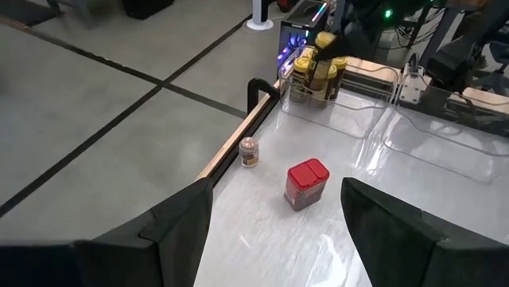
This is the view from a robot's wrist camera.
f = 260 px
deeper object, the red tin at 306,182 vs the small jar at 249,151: the small jar
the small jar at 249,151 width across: 4.1 centimetres
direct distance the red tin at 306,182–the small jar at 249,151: 14.2 centimetres
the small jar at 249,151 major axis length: 6.6 centimetres
